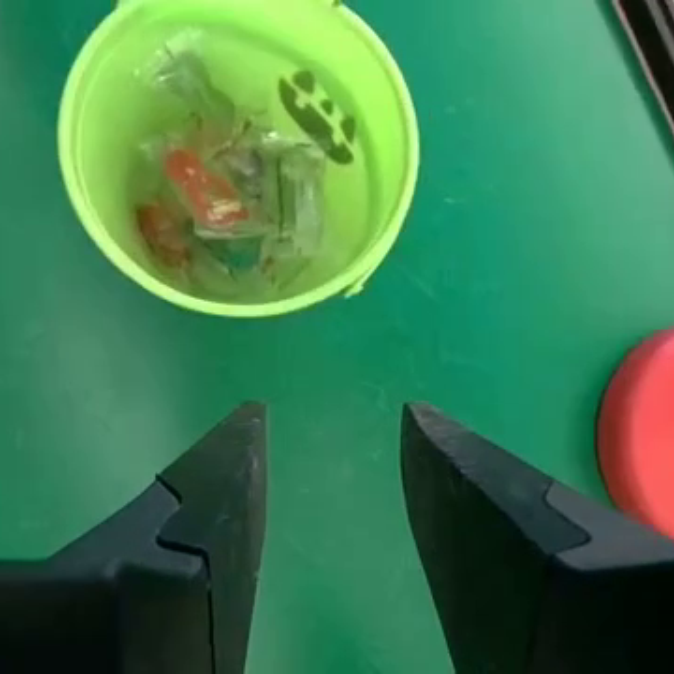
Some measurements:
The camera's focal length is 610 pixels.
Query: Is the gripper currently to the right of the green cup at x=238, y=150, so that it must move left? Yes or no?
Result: Yes
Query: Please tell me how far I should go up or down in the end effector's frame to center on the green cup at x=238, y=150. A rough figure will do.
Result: Up by 3 cm
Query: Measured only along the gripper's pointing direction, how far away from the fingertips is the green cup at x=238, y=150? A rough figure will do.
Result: 24 cm
